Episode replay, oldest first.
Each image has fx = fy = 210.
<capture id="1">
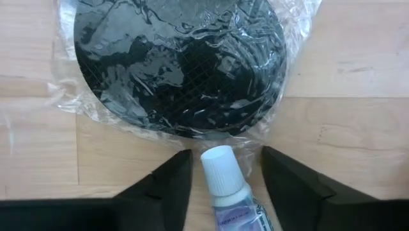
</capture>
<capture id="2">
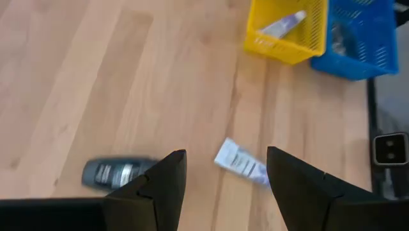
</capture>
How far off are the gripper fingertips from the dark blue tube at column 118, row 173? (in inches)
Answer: 6.1
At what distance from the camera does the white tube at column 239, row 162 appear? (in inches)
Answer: 10.4
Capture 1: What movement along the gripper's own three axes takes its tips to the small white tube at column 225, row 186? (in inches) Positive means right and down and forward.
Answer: -0.1, 0.1, -1.0
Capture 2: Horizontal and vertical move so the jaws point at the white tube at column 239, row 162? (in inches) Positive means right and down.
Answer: 1.3, 3.5
